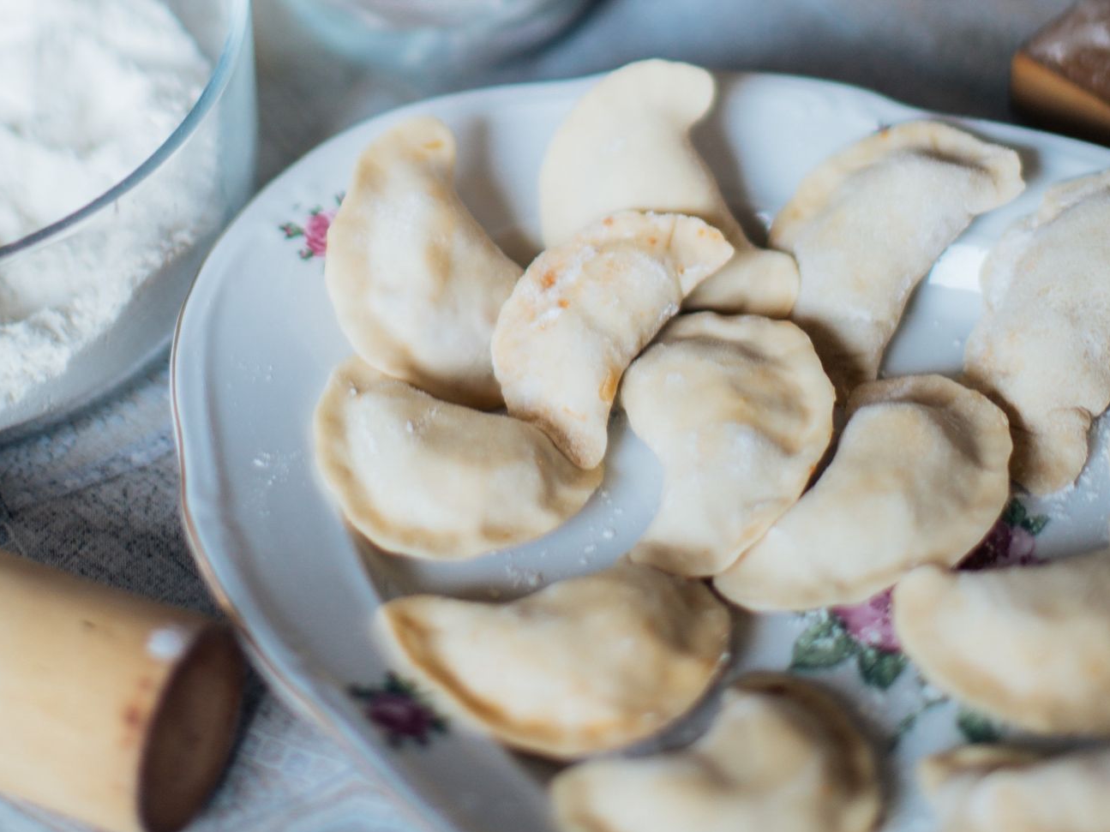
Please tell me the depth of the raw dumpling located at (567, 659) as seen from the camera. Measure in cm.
The raw dumpling located at (567, 659) is at a depth of 39.7 centimeters.
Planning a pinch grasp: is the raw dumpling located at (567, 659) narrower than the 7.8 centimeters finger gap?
Yes.
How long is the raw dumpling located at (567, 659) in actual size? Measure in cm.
Judging from the image, the raw dumpling located at (567, 659) is about 7.6 centimeters long.
